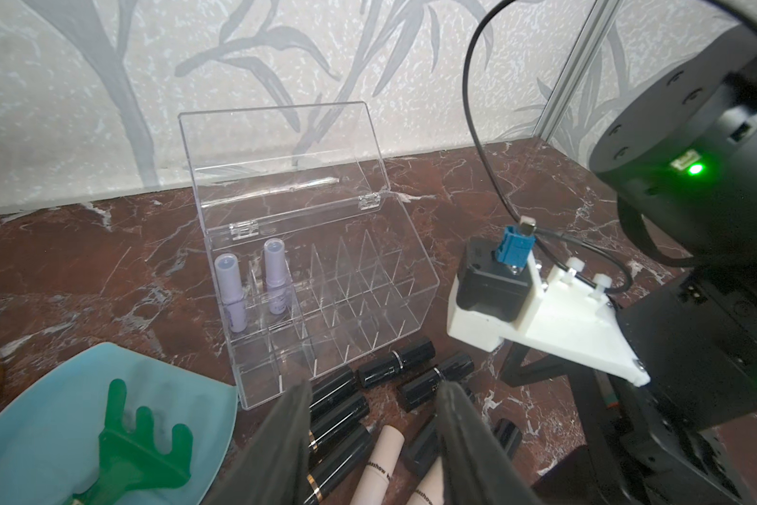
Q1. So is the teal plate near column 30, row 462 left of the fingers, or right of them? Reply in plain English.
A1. Relative to the gripper, the teal plate is on the left.

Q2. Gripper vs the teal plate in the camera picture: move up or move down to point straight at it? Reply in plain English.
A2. Seen from the hand camera, aiming at the teal plate calls for a shift down.

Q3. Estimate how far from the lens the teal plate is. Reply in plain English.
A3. From the look of it, the teal plate is 20.9 centimeters from the camera.

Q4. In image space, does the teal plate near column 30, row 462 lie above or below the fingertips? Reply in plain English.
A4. In the shot, the teal plate near column 30, row 462 is below the fingertips.

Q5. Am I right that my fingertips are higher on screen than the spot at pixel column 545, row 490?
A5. Yes.

